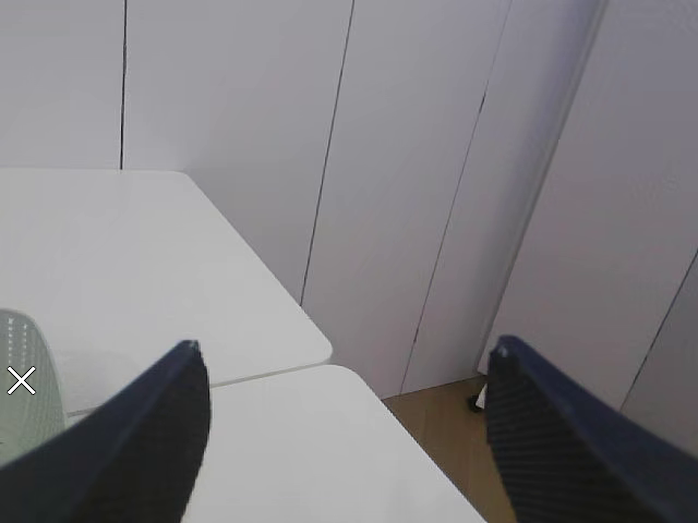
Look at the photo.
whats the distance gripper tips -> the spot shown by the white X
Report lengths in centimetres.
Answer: 34.6 cm
